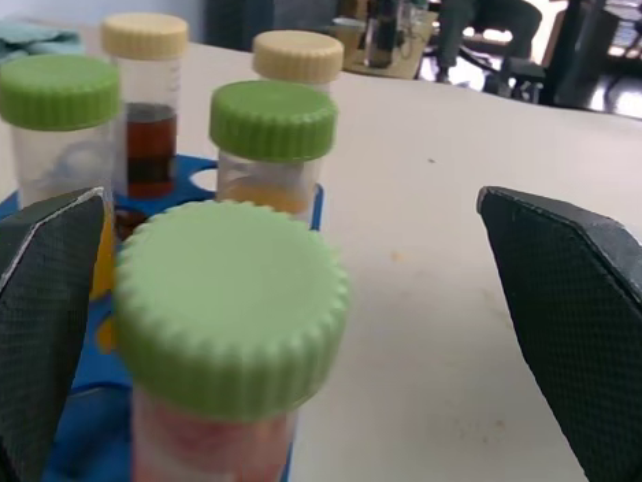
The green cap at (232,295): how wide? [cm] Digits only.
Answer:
3.1
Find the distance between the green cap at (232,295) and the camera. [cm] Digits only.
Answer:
7.3
